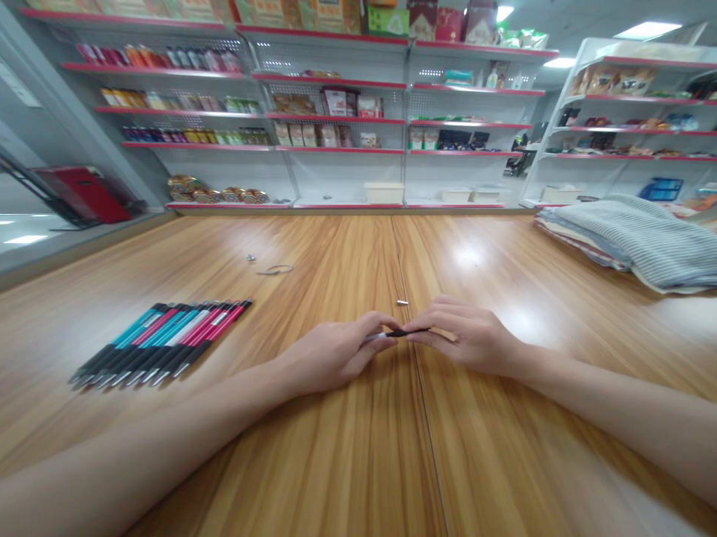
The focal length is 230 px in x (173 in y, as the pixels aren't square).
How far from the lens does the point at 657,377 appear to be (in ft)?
0.61

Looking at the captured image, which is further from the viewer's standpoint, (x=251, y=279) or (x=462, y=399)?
(x=251, y=279)

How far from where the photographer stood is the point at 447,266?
0.42m

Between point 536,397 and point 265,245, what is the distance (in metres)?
0.57

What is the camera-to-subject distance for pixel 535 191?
2.59 m

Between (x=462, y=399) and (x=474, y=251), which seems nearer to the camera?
(x=462, y=399)

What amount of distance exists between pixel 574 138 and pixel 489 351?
134.93 inches

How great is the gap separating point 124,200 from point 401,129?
3075 millimetres

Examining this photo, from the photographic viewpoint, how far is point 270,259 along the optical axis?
0.50m

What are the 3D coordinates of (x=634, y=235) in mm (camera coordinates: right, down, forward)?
(507, -83, 330)

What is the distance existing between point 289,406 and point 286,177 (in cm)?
301.3

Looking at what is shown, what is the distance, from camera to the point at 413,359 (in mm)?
256

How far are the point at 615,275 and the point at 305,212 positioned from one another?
31.91 inches

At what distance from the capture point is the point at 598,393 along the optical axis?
153 mm

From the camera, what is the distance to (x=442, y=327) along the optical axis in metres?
0.20

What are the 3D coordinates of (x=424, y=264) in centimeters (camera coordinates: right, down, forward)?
(13.1, -1.1, 43.9)

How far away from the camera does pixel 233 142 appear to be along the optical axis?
238.0 centimetres

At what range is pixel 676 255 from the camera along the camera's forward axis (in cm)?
28.6

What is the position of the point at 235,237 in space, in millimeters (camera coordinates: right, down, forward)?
(-278, -98, 623)

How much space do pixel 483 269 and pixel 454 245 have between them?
5.00 inches
